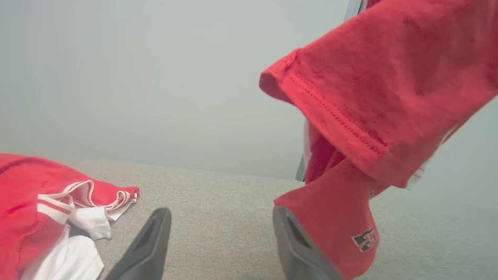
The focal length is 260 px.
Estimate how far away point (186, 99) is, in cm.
64.5
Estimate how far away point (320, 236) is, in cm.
19.1
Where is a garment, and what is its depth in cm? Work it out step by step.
Location: (361, 138)
Endpoints: (319, 38), (450, 136)
Apparent span = √((450 - 319)² + (136 - 38)²) = 164 px
True span ≈ 9.0 cm
Depth = focal length × true span / apparent span = 260 × 9.0 / 164 = 14.3 cm
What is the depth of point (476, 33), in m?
0.12
